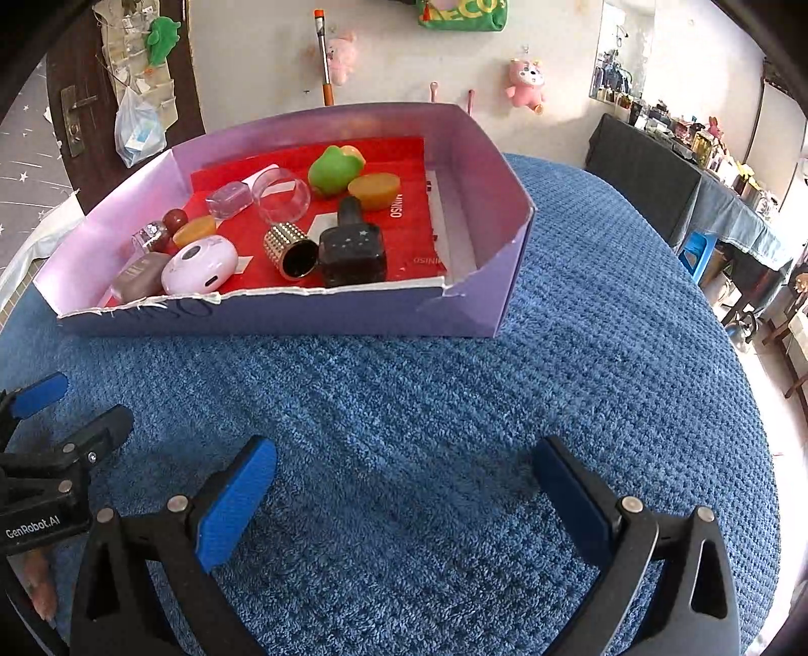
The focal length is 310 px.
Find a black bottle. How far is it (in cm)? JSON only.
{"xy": [352, 249], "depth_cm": 14.8}
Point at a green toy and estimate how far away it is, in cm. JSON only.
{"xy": [338, 167], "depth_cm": 21.0}
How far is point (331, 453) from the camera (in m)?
0.110
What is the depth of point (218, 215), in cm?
21.6
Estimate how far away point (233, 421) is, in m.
0.116
